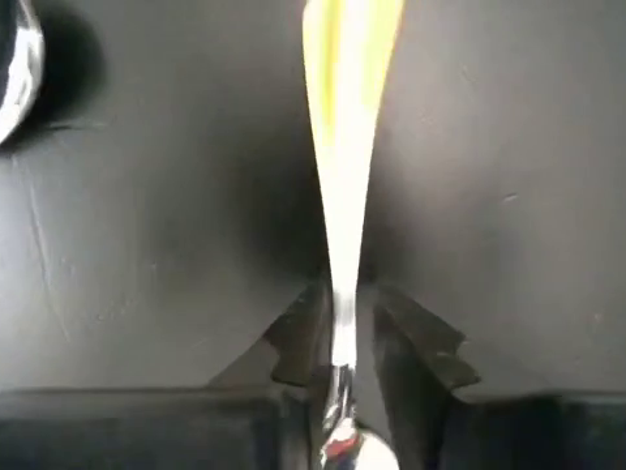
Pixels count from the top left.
Comparing the surface at column 453, row 225 and the orange-yellow handle at pixel column 344, row 131, the smaller distance from the camera belongs to the orange-yellow handle at pixel column 344, row 131.
Comparing the surface at column 454, row 380 and the surface at column 72, row 84, the smaller distance from the camera belongs to the surface at column 454, row 380.
Comparing the surface at column 317, row 308 and the surface at column 171, row 227, the smaller distance from the camera belongs to the surface at column 317, row 308.
The surface at column 291, row 293 appears at a camera distance of twelve centimetres.
From where the picture was taken, the surface at column 240, row 276 is about twelve centimetres away.
The direct distance between the orange-yellow handle at pixel column 344, row 131 and the surface at column 454, row 380 works out to six centimetres.
